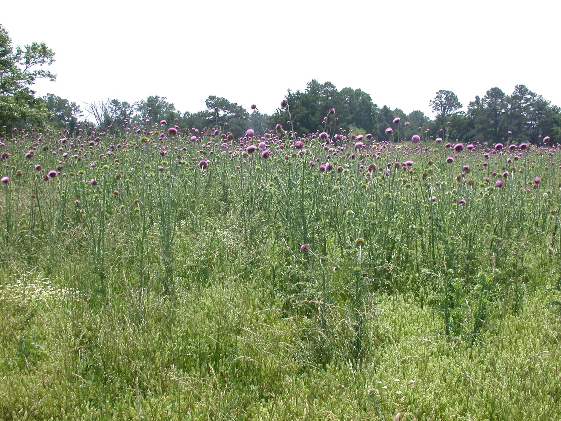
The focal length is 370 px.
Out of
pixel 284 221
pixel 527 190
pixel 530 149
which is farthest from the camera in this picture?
pixel 530 149

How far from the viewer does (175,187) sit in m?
5.82

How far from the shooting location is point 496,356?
2385mm

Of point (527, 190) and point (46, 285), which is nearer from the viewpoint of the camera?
point (46, 285)

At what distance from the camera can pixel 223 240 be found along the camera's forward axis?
4.06 meters

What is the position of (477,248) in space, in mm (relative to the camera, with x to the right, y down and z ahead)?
(1905, 365, 3551)

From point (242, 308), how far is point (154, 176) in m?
3.01

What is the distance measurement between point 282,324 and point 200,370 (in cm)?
70

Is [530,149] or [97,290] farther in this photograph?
[530,149]

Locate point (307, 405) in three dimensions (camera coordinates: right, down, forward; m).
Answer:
(0.13, 0.97, 1.82)

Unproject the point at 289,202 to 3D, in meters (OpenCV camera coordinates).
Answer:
(0.09, -0.08, 3.72)

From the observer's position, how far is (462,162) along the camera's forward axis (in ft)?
12.2

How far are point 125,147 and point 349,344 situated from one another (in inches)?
300

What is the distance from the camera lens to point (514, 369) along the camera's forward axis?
2176 mm

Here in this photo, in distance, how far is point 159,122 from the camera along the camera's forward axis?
8922 millimetres

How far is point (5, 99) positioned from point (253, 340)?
837 inches

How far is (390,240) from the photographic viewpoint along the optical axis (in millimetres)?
3852

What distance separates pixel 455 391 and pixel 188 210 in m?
3.63

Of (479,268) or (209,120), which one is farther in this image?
(209,120)

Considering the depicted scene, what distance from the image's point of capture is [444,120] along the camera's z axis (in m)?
36.7

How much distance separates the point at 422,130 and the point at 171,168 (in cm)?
1138

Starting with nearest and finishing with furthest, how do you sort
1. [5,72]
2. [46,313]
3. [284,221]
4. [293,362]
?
1. [293,362]
2. [46,313]
3. [284,221]
4. [5,72]

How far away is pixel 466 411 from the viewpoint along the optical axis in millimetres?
1939
